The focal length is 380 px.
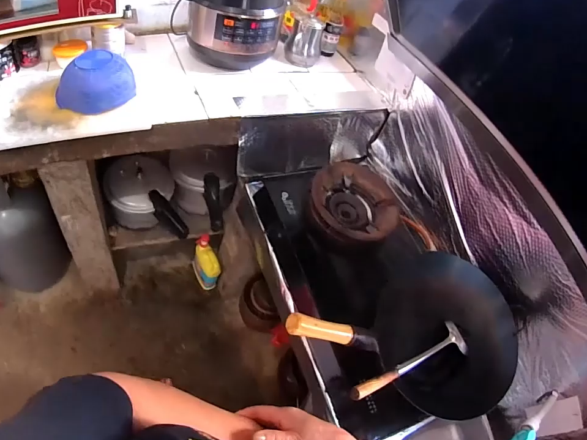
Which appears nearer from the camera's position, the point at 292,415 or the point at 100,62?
the point at 292,415

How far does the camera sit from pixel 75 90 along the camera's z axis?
74.1cm

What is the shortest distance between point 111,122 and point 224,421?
686 mm

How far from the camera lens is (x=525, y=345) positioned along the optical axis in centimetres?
81.0

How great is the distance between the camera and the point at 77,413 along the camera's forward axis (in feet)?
0.794

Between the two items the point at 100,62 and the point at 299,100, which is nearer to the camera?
the point at 100,62

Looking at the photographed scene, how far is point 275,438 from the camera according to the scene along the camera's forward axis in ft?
1.336

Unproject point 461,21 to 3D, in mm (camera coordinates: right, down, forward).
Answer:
(608, -646, 1063)

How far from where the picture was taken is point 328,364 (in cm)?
80.1

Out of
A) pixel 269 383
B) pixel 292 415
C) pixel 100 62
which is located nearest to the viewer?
pixel 292 415

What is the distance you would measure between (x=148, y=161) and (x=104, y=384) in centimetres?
98.9

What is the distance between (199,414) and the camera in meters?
0.392

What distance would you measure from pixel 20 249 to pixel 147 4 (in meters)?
0.967

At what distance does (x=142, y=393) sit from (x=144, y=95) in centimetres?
74.9

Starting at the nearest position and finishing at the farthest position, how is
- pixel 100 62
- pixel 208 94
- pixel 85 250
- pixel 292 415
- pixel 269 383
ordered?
1. pixel 292 415
2. pixel 100 62
3. pixel 208 94
4. pixel 85 250
5. pixel 269 383

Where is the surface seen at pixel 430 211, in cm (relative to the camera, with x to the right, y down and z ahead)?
(41.9, -2.0, 108.7)

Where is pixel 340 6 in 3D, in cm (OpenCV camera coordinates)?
(18.7, -71.0, 112.4)

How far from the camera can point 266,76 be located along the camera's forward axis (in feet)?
3.690

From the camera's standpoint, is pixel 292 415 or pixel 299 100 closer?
pixel 292 415

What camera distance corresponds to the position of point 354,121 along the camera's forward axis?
1.145 m

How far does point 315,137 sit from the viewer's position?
43.56 inches

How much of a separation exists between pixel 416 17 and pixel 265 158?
2.362ft

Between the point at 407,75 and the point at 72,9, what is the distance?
0.967m
